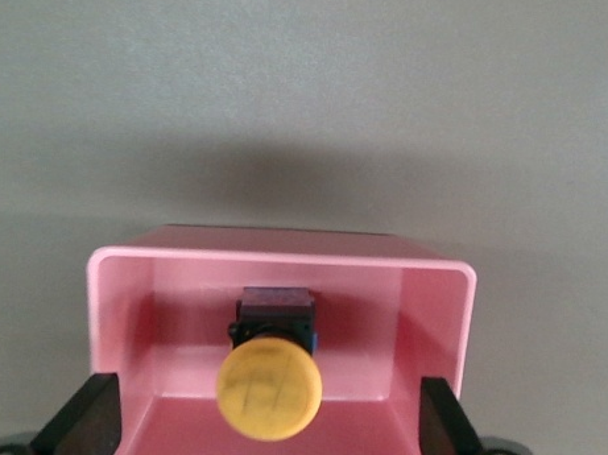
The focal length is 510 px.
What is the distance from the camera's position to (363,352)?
0.911ft

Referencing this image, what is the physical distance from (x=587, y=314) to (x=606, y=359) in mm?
31

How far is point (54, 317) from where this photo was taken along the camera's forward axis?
25.9 centimetres

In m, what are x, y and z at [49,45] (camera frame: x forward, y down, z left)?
(0.231, -0.084, 0.117)

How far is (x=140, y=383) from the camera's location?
0.247 meters

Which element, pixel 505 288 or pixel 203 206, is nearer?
pixel 203 206

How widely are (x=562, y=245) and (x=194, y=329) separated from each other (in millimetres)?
200

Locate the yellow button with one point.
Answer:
(267,389)

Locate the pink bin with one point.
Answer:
(277, 261)

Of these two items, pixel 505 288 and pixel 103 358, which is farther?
pixel 505 288

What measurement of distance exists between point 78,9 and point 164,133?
6.7 cm

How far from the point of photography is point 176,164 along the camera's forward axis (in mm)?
247

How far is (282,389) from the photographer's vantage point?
188 millimetres

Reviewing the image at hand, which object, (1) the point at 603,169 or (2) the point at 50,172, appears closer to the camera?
(2) the point at 50,172

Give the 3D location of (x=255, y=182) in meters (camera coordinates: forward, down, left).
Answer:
(0.253, -0.022, 0.024)

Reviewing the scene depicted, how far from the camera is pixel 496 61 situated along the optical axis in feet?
0.816

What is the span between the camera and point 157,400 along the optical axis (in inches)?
10.65

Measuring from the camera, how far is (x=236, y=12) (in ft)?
0.768

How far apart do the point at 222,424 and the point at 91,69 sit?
0.602 feet
